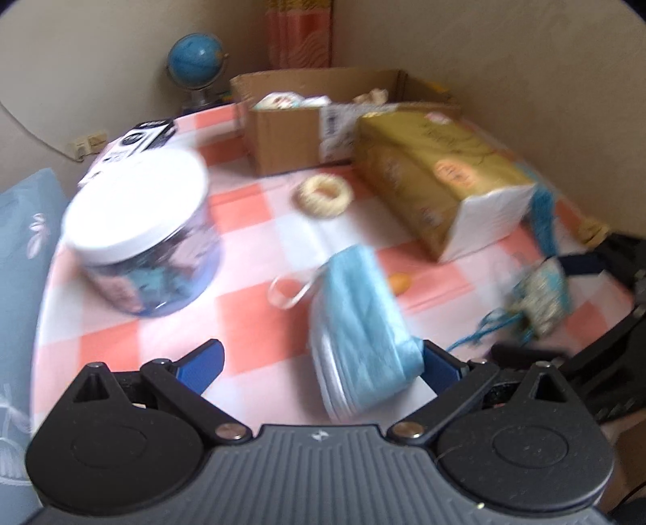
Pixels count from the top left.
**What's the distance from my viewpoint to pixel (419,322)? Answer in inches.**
7 inches or so.

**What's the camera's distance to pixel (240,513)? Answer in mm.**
38 millimeters.

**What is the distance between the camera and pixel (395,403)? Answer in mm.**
Maybe 142 millimeters.

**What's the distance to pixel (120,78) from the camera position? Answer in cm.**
79 centimeters.

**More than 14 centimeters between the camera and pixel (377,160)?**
yes

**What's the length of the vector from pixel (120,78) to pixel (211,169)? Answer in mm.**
roughly 1039 millimeters

